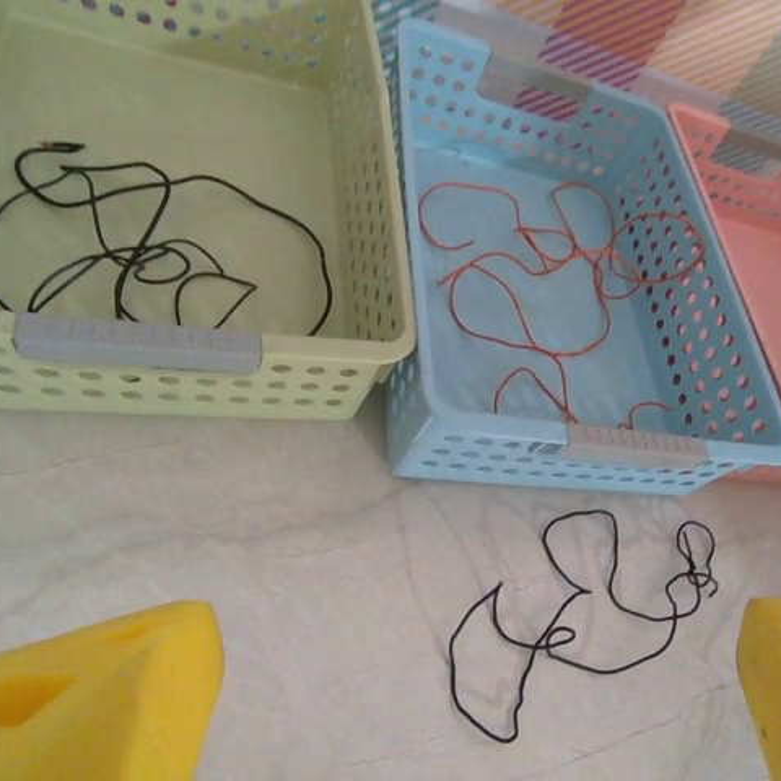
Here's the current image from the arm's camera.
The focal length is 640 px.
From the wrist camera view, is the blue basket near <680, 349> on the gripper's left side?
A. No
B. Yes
A
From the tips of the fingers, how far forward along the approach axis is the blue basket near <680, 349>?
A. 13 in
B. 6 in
A
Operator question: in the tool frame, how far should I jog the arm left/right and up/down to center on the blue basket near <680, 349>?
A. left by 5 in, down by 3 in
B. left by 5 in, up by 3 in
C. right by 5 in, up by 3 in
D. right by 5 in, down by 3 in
D
